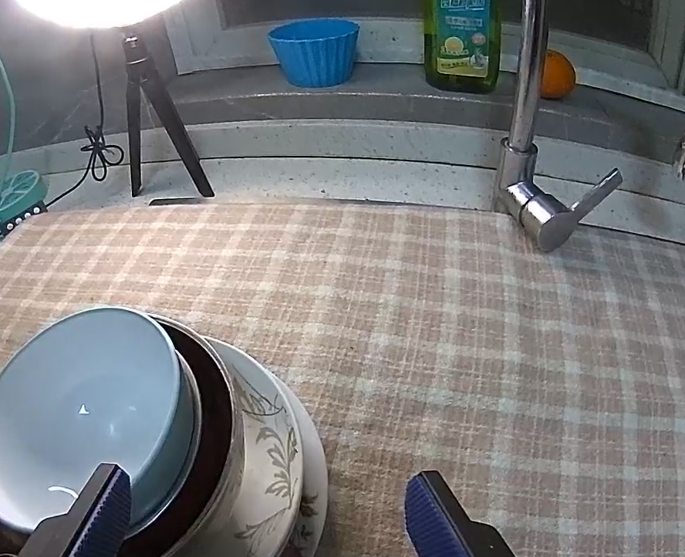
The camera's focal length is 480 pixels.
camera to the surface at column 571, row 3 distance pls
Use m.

0.539 metres

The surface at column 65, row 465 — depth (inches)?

6.6 inches

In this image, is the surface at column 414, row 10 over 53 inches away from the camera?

Nope

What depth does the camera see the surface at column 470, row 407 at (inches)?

11.7 inches

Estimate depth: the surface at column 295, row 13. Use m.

0.593 metres

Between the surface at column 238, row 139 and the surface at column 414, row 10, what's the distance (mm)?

301 millimetres

